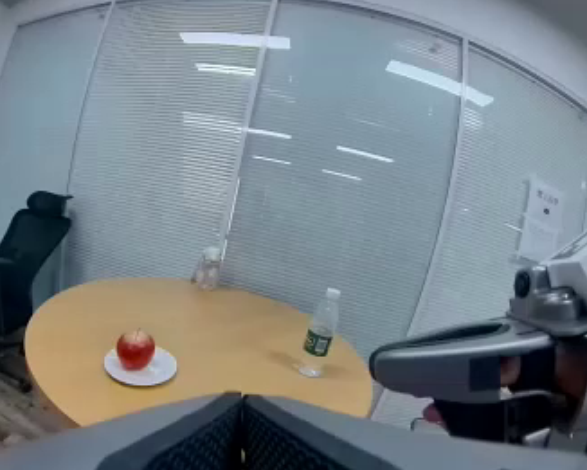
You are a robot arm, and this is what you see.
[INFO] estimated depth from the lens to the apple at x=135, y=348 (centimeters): 43
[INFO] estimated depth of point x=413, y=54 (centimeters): 139
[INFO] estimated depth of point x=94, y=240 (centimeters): 138
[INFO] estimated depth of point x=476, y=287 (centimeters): 141
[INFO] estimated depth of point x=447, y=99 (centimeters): 140
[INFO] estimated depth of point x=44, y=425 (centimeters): 70
